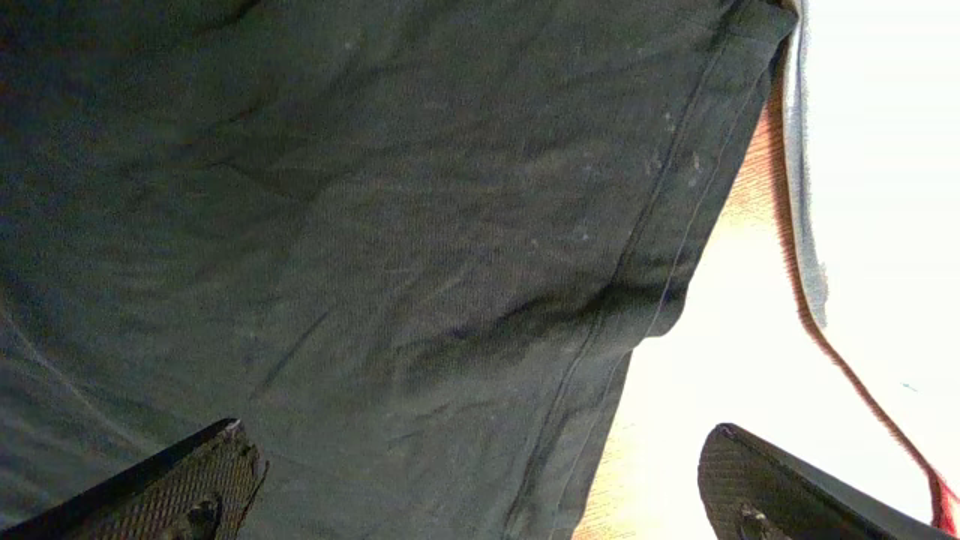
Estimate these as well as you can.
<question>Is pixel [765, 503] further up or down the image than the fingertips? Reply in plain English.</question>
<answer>In the image, pixel [765, 503] appears further down.</answer>
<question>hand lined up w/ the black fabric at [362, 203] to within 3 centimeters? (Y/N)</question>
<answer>N.</answer>
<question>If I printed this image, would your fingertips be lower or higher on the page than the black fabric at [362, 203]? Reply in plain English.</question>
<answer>The fingertips are lower in the image.</answer>
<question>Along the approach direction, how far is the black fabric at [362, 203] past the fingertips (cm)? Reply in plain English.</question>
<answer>Counting only the direction the gripper points, the black fabric at [362, 203] is ahead of the jaw tips by 15.0 centimeters.</answer>
